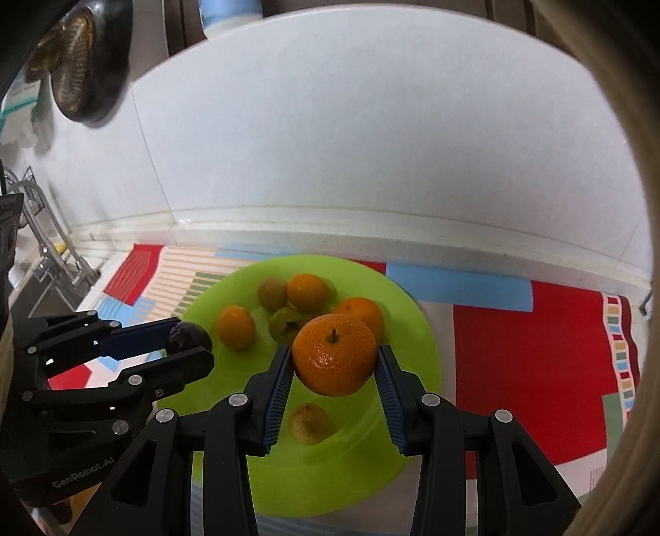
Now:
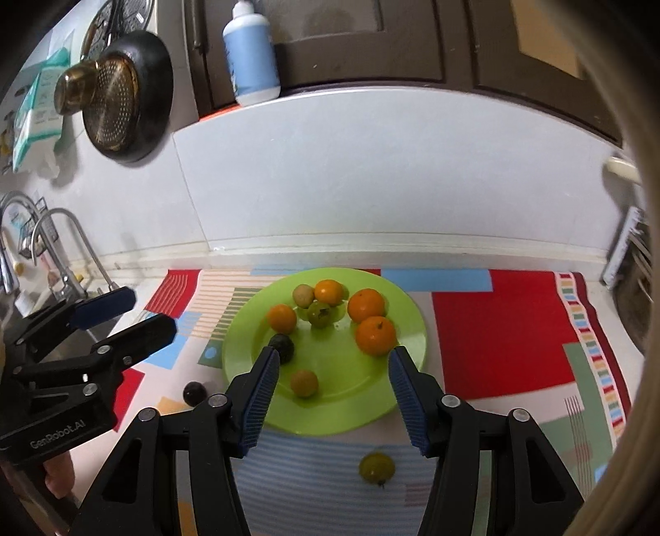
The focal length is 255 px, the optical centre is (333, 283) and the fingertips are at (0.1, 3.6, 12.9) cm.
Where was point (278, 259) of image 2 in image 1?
[249, 238]
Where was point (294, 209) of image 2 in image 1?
[270, 172]
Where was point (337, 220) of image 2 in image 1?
[326, 191]
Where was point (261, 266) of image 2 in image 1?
[229, 246]
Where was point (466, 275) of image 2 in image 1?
[500, 285]
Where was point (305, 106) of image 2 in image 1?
[283, 34]
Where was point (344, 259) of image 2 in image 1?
[335, 245]
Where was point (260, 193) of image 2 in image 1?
[228, 151]
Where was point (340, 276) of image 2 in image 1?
[326, 270]
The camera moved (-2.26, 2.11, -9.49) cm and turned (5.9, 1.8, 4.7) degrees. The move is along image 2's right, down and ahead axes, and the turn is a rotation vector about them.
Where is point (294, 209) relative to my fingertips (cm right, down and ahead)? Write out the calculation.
Match in image 1: (270, 172)
Lens distortion: too large to triangulate
Estimated depth ≈ 31.9 cm
Right of the camera ≈ -5.1 cm
Down from the camera ≈ -9.7 cm
From the fingertips = (right, down, depth) − fingertips = (-5.1, -9.7, 31.9) − (0.1, 3.6, 12.9) = (-5.2, -13.3, 19.0) cm
Between the fingers? no
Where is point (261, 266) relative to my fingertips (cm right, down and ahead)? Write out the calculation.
Match in image 1: (229, 246)
Lens distortion: too large to triangulate
Estimated depth ≈ 36.7 cm
Right of the camera ≈ -10.7 cm
Down from the camera ≈ -2.5 cm
From the fingertips = (right, down, depth) − fingertips = (-10.7, -2.5, 36.7) − (0.1, 3.6, 12.9) = (-10.8, -6.1, 23.8) cm
Between the fingers? no
